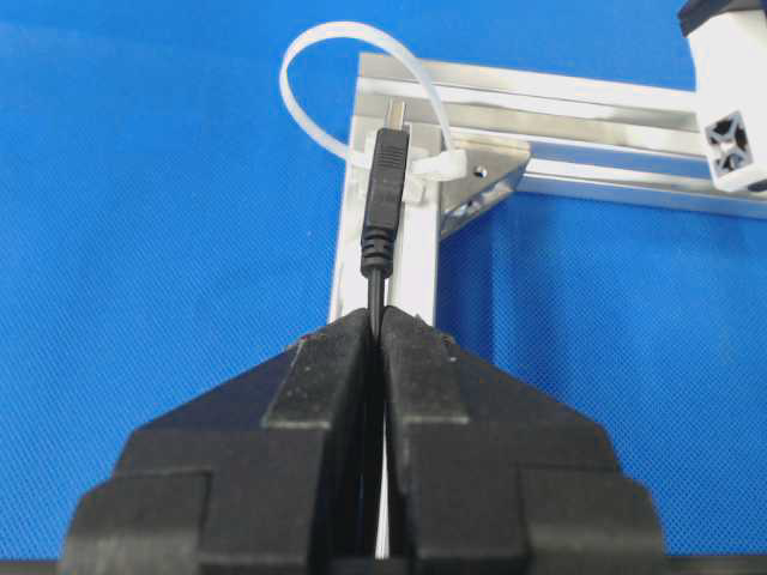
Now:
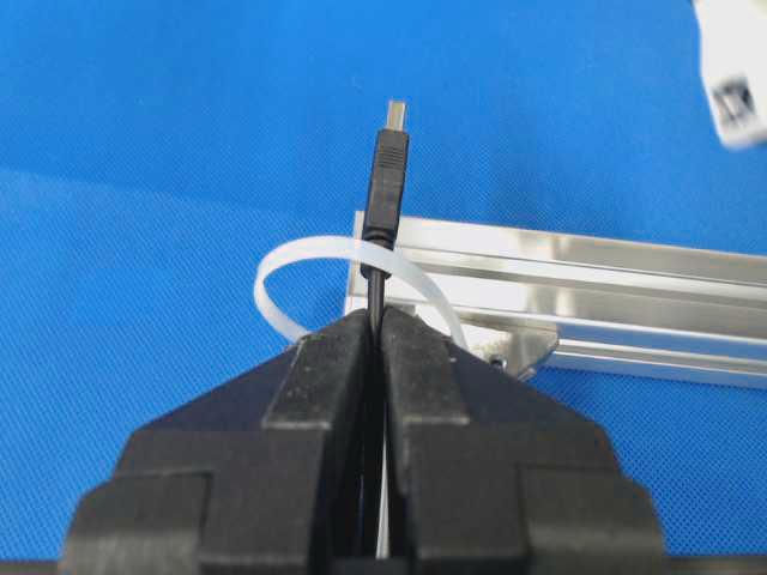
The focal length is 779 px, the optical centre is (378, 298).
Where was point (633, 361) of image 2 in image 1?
[593, 182]
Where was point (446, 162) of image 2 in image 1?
[438, 31]
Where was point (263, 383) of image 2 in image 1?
on the gripper
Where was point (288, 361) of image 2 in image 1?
on the gripper
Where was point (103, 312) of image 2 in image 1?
[146, 143]
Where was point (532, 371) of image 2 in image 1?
[504, 189]
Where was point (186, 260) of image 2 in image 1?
[215, 105]
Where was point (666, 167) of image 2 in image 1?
[631, 39]
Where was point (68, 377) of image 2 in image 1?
[119, 193]
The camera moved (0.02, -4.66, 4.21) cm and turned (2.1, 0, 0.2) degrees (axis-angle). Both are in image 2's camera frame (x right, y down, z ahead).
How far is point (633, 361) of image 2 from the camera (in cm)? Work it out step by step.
In image 1: (593, 182)
Lens distortion: small
Corrected for the turn = (593, 182) rotated by (-2.1, 0, -0.2) degrees = (592, 210)
Parallax in y = 210 - 361 = -151 px
Pixels from centre = 210 - 298 = -88 px
Depth = (focal length * move down - pixels from centre * move ahead) / parallax = (779 * (-4.66) - (-88) * 4.21) / (-151) = (-3630.14 - (-370.48)) / (-151) = -3259.66 / (-151) = 21.6 cm
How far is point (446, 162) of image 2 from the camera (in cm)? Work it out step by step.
In image 1: (438, 31)
Lens distortion: small
Corrected for the turn = (438, 31) rotated by (-2.1, 0, -0.2) degrees = (436, 62)
Parallax in y = 62 - 162 = -100 px
Pixels from centre = 62 - 298 = -236 px
Depth = (focal length * move down - pixels from centre * move ahead) / parallax = (779 * (-4.66) - (-236) * 4.21) / (-100) = (-3630.14 - (-993.56)) / (-100) = -2636.58 / (-100) = 26.4 cm
